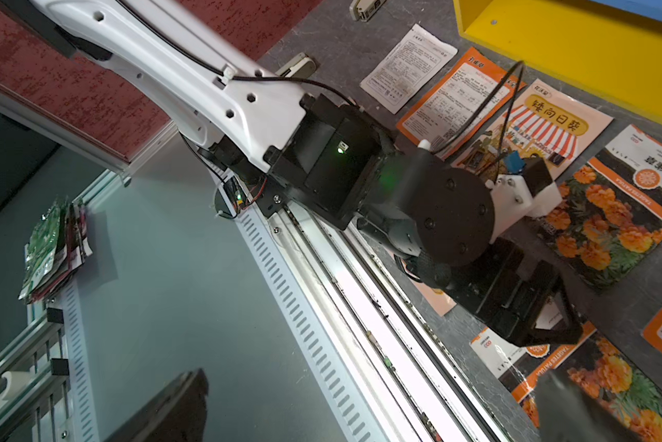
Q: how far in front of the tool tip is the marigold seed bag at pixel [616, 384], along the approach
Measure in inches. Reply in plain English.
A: To be level with the marigold seed bag at pixel [616, 384], the gripper must still advance 6.5 in.
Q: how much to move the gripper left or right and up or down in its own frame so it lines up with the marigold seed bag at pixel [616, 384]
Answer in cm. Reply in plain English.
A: To line the gripper up with the marigold seed bag at pixel [616, 384] in its own frame, it should move 24.5 cm to the right and 21.9 cm down.
